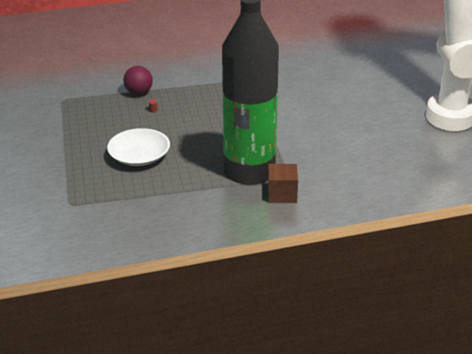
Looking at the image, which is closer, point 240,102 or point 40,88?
point 240,102

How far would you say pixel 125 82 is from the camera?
1611mm

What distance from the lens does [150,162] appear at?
4.669 ft

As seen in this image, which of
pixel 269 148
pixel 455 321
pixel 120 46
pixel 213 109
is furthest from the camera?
pixel 120 46

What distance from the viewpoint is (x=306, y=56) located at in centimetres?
176.7

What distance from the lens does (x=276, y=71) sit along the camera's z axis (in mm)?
1304

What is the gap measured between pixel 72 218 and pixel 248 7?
16.93 inches

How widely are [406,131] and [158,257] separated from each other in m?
0.55

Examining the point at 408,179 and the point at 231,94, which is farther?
the point at 408,179

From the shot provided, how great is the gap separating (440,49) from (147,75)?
545mm

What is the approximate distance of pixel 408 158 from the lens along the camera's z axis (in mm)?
1463

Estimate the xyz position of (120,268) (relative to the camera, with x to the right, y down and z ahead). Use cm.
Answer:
(-14.3, 11.3, 104.4)

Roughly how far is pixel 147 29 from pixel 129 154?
50.0 centimetres

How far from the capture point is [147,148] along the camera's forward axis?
58.34 inches

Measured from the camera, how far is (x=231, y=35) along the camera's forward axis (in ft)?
4.19

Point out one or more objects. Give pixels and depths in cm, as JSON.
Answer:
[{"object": "bottle", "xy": [249, 96], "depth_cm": 130.1}, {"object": "ball", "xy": [138, 80], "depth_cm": 160.1}]

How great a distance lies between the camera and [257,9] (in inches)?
49.25

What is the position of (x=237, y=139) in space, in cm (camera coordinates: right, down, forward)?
(0.2, -6.1, 135.3)
